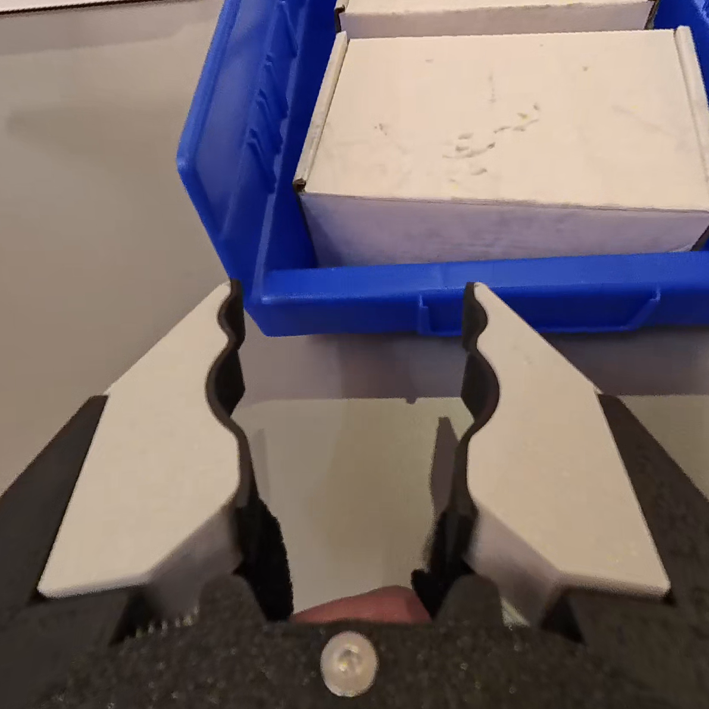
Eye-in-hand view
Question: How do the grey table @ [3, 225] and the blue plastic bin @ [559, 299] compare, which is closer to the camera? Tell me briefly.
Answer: Closer: the blue plastic bin

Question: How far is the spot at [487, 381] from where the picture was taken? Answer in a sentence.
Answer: The spot at [487, 381] sits about 9.8 cm away.

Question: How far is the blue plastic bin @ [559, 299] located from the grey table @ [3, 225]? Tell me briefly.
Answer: Somewhere around 30.3 cm.

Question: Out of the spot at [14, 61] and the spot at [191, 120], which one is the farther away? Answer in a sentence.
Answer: The spot at [14, 61] lies farther out.

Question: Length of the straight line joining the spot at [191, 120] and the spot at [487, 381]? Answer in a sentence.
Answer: I get 11.4 cm.

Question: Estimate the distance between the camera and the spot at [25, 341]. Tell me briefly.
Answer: Approximately 23.8 cm.

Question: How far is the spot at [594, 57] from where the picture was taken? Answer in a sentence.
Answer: The camera is 19.9 cm from the spot at [594, 57].

